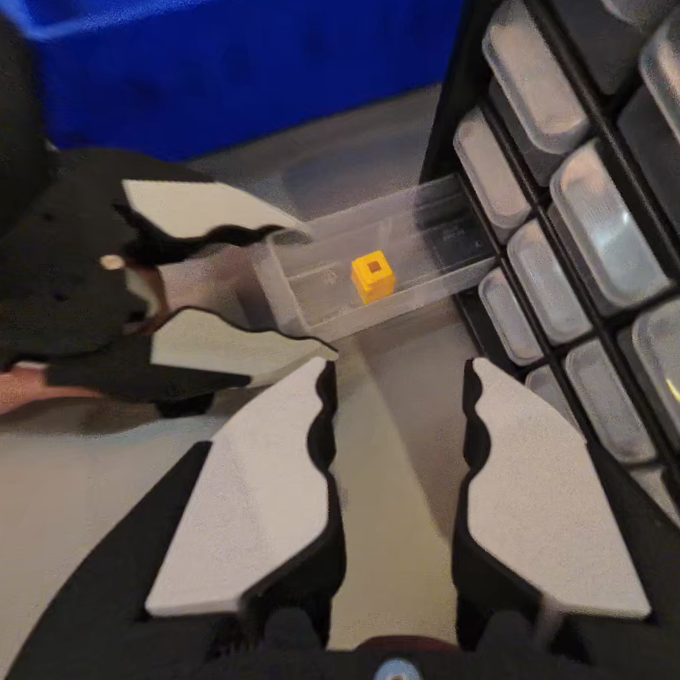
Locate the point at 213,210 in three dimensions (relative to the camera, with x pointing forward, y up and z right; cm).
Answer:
(21.8, 5.8, -5.6)

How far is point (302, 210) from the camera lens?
12.18 inches

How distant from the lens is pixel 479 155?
0.658 feet

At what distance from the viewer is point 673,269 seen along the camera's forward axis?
0.124 meters

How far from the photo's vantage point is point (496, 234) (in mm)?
223

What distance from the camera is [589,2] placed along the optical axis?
5.17 inches

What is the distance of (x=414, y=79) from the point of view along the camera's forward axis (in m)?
0.323

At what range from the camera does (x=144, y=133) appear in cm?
28.5

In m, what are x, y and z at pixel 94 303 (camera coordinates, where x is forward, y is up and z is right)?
(0.174, 0.011, -0.088)

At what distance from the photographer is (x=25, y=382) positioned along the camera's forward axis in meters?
0.198

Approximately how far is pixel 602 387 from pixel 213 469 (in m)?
0.159

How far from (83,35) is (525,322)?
0.788 feet

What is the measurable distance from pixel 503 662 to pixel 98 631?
55 mm

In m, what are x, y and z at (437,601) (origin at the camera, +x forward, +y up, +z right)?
(0.231, -0.160, 0.059)

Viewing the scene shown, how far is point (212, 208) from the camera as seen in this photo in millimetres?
218
